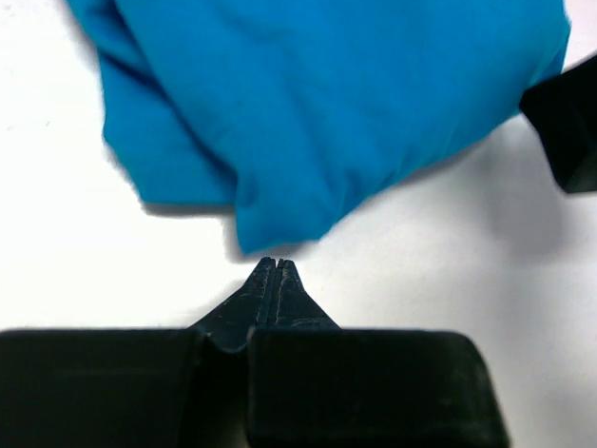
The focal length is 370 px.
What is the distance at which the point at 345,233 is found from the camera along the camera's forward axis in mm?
194

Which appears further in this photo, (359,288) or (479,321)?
(479,321)

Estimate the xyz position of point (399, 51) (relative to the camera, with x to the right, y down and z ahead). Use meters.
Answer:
(0.046, -0.077, 0.168)

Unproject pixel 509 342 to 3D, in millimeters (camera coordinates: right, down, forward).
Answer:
(122, 69, 216)

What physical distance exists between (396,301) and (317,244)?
53 millimetres

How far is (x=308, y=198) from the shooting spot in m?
0.154

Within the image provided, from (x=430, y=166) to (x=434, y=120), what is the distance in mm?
53

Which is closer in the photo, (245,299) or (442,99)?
(245,299)

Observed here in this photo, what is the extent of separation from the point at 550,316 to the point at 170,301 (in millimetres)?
224

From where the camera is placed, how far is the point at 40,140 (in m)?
0.154

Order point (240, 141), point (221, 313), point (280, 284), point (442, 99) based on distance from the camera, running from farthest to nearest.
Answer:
1. point (442, 99)
2. point (240, 141)
3. point (280, 284)
4. point (221, 313)

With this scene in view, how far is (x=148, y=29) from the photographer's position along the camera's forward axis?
0.140 metres

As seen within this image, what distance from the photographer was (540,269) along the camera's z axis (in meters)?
0.234

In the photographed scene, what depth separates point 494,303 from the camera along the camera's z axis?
0.218m

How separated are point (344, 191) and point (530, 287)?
5.89 inches

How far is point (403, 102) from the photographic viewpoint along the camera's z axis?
165 millimetres

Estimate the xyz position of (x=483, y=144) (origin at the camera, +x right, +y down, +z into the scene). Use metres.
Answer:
(0.117, -0.050, 0.237)

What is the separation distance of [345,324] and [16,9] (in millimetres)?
206

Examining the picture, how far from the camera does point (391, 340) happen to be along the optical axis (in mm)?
34

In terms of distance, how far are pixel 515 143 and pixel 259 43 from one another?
0.604 feet

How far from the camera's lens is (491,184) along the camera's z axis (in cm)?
23.3

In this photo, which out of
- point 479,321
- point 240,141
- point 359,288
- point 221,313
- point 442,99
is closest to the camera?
point 221,313

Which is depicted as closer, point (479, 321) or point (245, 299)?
point (245, 299)
